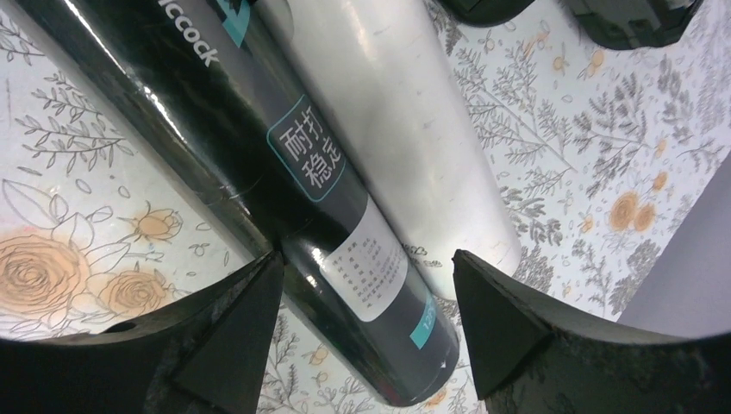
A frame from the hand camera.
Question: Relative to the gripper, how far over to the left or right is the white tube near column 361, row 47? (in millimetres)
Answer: left: 2

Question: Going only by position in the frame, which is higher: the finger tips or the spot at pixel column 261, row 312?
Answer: the finger tips

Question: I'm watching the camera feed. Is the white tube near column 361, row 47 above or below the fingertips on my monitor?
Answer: above

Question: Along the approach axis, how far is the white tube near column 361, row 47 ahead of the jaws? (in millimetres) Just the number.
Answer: 58

